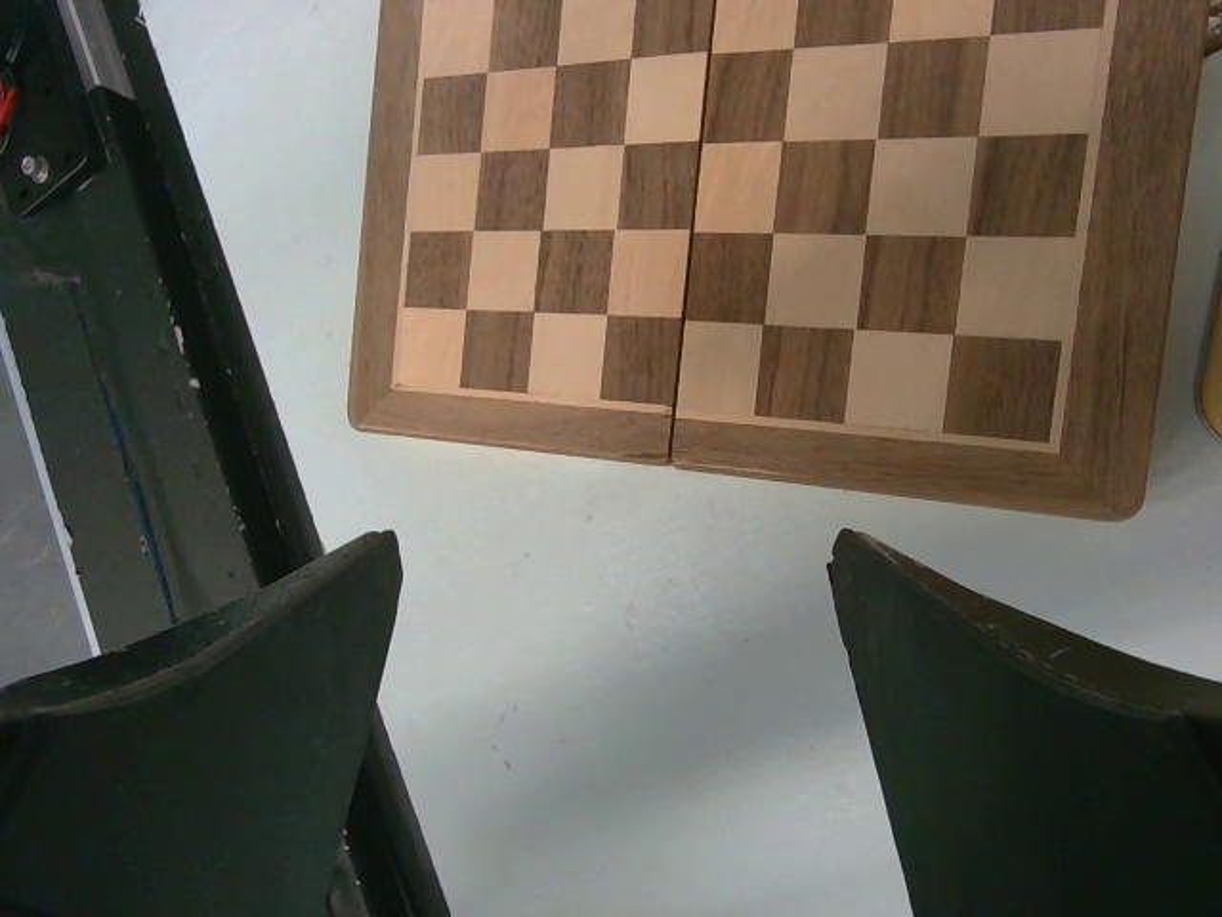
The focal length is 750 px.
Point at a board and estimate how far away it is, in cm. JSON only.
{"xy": [795, 239], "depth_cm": 24.5}
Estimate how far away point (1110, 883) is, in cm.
6.9
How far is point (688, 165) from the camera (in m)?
0.256
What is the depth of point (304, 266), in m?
0.348
